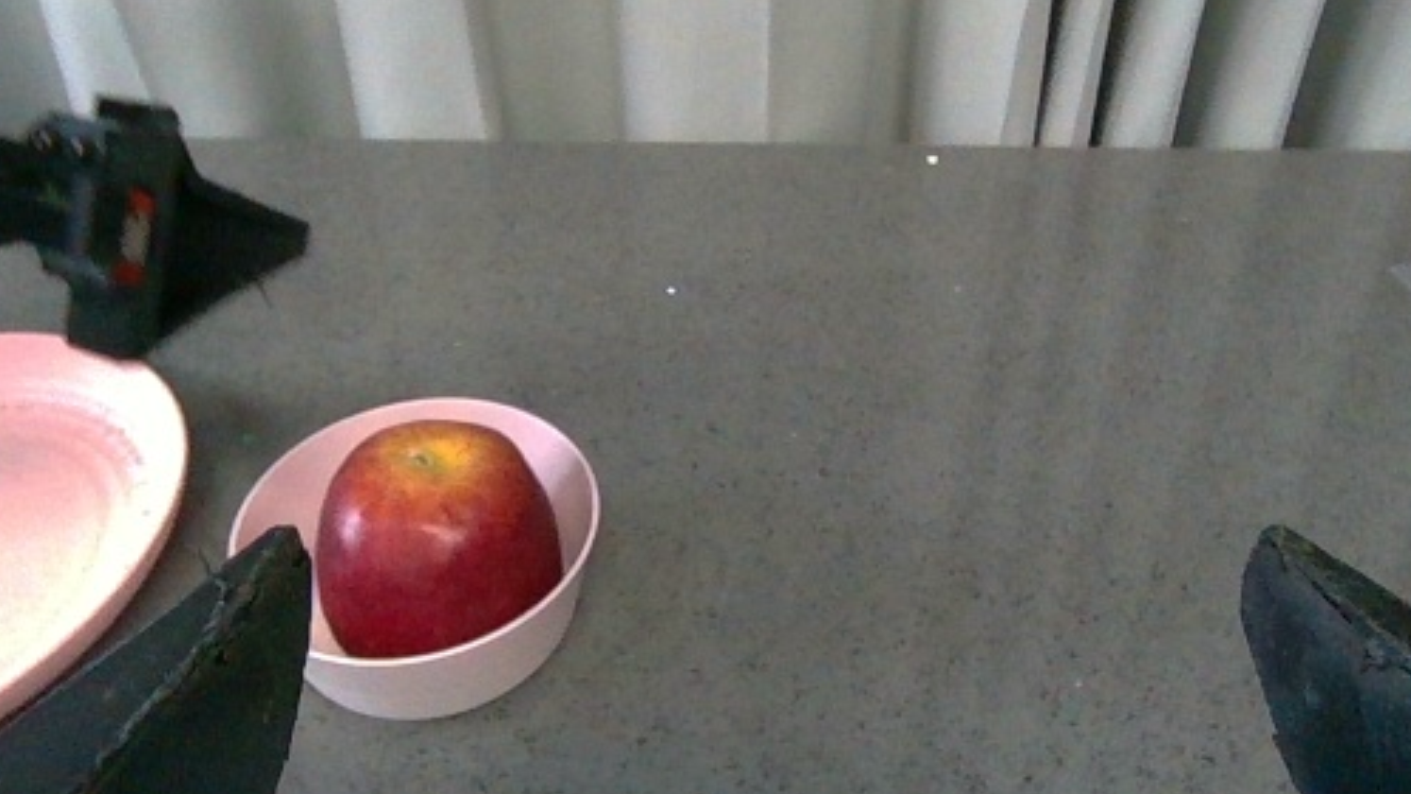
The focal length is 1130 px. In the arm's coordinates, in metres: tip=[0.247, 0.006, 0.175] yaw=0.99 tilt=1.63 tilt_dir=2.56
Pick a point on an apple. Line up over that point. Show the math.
Apple: at (440, 548)
Going straight down, the gripper lands: below the image
Gap right in the image ≈ -0.087 m
Gap up in the image ≈ 0.189 m
Image right, in the arm's axes = (cos(yaw), sin(yaw)) = (cos(0.99), sin(0.99)) = (0.549, 0.836)
Image up, in the arm's axes = (-sin(yaw), cos(yaw)) = (-0.836, 0.549)
Move = gap right × image right + gap up × image up = -0.087 × (0.549, 0.836) + 0.189 × (-0.836, 0.549) = (-0.206, 0.031) m
Goal = tip + move = (0.247, 0.006) + (-0.206, 0.031) = (0.041, 0.037) m
Length of the move = √((-0.206)² + 0.031²) = 0.208 m
Lined up already (within 0.02 m)? 0.208 ≥ 0.02, so no
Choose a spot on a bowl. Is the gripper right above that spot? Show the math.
Bowl: at (466, 676)
Going straight down, the gripper lands: below the image
Gap right in the image ≈ -0.083 m
Gap up in the image ≈ 0.181 m
Image right, in the arm's axes = (cos(yaw), sin(yaw)) = (cos(0.99), sin(0.99)) = (0.549, 0.836)
Image up, in the arm's axes = (-sin(yaw), cos(yaw)) = (-0.836, 0.549)
Move = gap right × image right + gap up × image up = -0.083 × (0.549, 0.836) + 0.181 × (-0.836, 0.549) = (-0.197, 0.030) m
Goal = tip + move = (0.247, 0.006) + (-0.197, 0.030) = (0.050, 0.036) m
Length of the move = √((-0.197)² + 0.030²) = 0.199 m
Lined up (within 0.02 m)? 0.199 ≥ 0.02, so no
